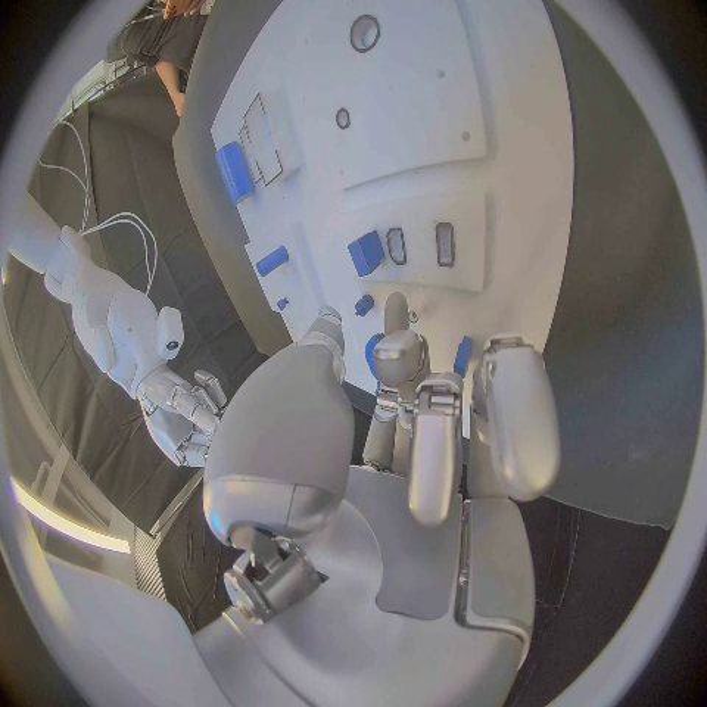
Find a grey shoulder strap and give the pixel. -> I can't see the grey shoulder strap here.
I want to know how far the surface at [240, 342] is from the camera. Measure in millimeters. -> It's roughly 1009 mm from the lens.
